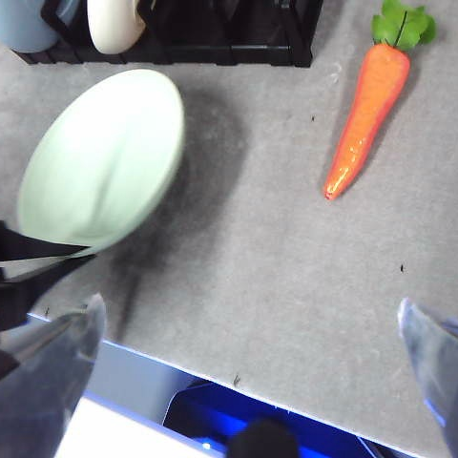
Which side edge of the image is the carrot at pixel column 404, row 26 close to, left or right?
Answer: Right
From the camera's view, does the carrot at pixel column 404, row 26 add to the count of things on the gripper's right side?
Answer: Yes
